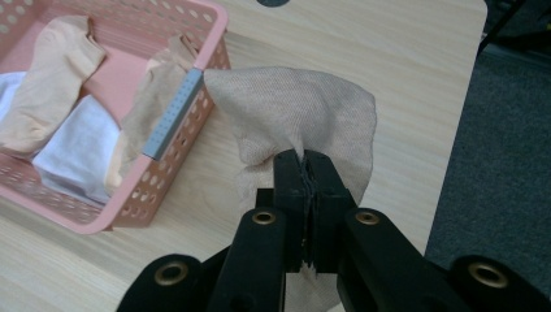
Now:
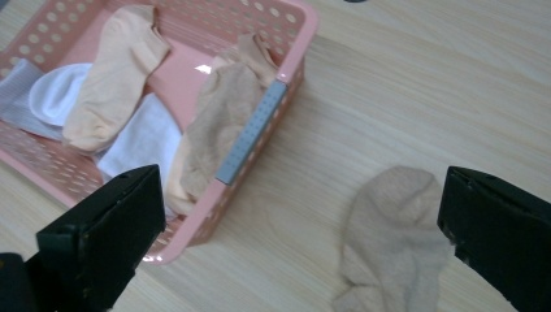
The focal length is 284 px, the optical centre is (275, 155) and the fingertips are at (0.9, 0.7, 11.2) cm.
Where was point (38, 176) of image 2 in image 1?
out of view
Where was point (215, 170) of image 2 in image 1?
[142, 148]
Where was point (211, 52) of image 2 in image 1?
[146, 56]
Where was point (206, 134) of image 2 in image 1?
[139, 123]
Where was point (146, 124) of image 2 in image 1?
[83, 122]
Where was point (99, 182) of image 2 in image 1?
[36, 180]
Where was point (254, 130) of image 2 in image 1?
[175, 110]
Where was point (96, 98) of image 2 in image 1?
[31, 102]
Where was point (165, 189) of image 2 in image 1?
[105, 180]
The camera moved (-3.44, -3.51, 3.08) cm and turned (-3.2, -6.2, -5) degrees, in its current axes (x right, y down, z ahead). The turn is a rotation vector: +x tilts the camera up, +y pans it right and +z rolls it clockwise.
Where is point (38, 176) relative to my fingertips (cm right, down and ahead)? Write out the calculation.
Same point in image 1: out of view, so can't triangulate
Depth by eye ~ 19.8 cm
Right of the camera ~ -16.7 cm
Down from the camera ~ 1.4 cm
Offset = (right, down, depth) - fingertips = (-16.7, 1.4, 19.8) - (0.9, 0.7, 11.2) = (-17.6, 0.7, 8.6) cm
Between the fingers? no
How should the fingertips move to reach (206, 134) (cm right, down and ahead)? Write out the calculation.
Same point in image 1: (139, 123)
Lens distortion: small
Without the rotation = (139, 123) rotated by (3.2, 6.2, 5) degrees = (178, 99)
Parallax in y = 99 - 134 = -35 px
Pixels from centre = 99 - 155 = -56 px
Depth = (focal length * move down - pixels from centre * move ahead) / parallax = (284 * (-3.51) - (-56) * 3.08) / (-35) = (-996.84 - (-172.48)) / (-35) = -824.36 / (-35) = 23.6 cm
Right of the camera = (x - centre x) * depth / focal length = (206 - 275) * 23.6 / 284 = -5.7 cm
Down from the camera = (y - centre y) * depth / focal length = (134 - 155) * 23.6 / 284 = -1.7 cm
Offset = (right, down, depth) - fingertips = (-5.7, -1.7, 23.6) - (0.9, 0.7, 11.2) = (-6.6, -2.4, 12.4) cm
Between the fingers? no
